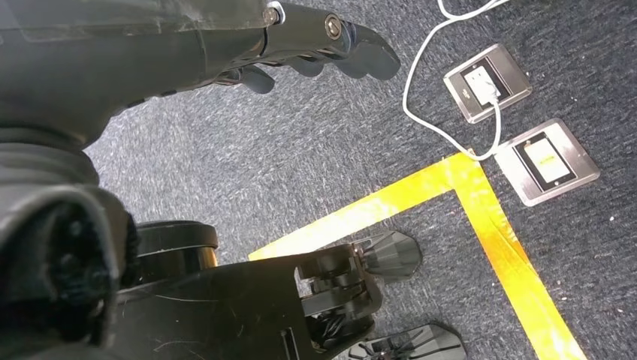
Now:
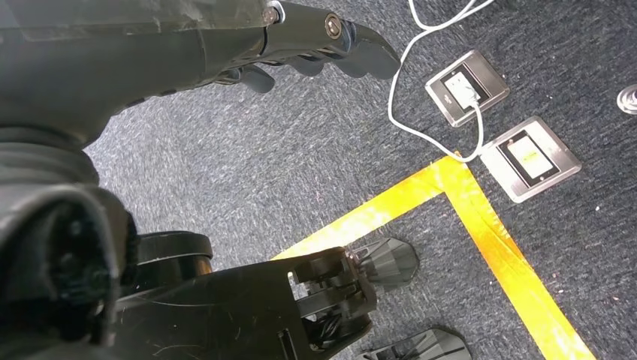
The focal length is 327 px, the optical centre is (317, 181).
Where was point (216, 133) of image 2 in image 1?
[225, 110]
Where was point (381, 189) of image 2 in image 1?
[389, 181]
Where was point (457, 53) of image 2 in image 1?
[481, 46]
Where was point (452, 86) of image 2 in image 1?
[472, 80]
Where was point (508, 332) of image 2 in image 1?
[506, 334]
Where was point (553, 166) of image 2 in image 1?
[570, 171]
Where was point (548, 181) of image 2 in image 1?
[563, 187]
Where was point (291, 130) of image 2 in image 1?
[301, 114]
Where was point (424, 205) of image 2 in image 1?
[432, 201]
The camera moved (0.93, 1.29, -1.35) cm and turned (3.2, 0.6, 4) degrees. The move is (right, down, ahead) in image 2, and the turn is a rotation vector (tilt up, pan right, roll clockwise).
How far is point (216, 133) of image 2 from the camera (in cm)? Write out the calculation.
Same point in image 1: (225, 110)
Lens distortion: small
Corrected for the turn = (225, 110) rotated by (-3.2, -0.6, -4) degrees = (218, 135)
Shift in x = 218 - 216 = 2 px, too small to triangulate
Depth by eye ≈ 118.2 cm
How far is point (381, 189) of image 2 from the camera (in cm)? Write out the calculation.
Same point in image 1: (389, 181)
Lens distortion: small
Corrected for the turn = (389, 181) rotated by (-3.2, -0.6, -4) degrees = (386, 194)
Shift in x = 386 - 381 = 5 px, too small to triangulate
Depth by eye ≈ 82.5 cm
